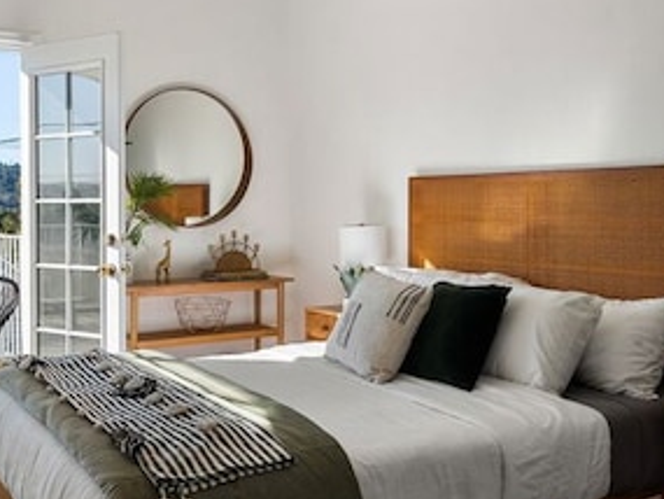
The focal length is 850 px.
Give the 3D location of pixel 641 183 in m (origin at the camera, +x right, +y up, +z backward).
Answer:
(1.16, 0.25, -3.17)

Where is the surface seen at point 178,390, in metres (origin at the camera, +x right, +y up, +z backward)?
(-0.48, -0.44, -2.69)

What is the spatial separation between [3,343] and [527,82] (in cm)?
447

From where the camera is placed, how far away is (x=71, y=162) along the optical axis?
14.8 ft

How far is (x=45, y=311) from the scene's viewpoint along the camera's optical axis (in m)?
4.65

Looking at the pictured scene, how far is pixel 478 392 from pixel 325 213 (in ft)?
7.92

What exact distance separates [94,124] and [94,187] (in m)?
0.33

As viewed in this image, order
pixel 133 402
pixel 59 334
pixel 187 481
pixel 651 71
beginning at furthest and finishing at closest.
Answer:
pixel 59 334 > pixel 651 71 > pixel 133 402 > pixel 187 481

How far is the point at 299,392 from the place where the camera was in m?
2.85

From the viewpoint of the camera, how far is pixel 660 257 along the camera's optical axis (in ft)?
10.3

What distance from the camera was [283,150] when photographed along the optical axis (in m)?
5.43

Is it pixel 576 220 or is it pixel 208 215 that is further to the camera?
pixel 208 215

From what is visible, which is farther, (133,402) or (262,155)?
(262,155)

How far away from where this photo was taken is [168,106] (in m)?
5.01

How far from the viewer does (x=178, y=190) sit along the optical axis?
509 cm

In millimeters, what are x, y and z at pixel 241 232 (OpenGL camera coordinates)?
(-568, 115, -5308)

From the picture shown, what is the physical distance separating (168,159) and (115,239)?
0.86 m

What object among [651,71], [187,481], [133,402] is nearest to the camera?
[187,481]

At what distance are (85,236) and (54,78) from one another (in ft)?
2.82

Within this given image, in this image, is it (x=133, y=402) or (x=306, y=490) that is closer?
(x=306, y=490)

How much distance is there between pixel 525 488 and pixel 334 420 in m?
0.58

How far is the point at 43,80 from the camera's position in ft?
14.8

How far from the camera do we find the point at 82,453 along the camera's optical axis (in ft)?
7.04
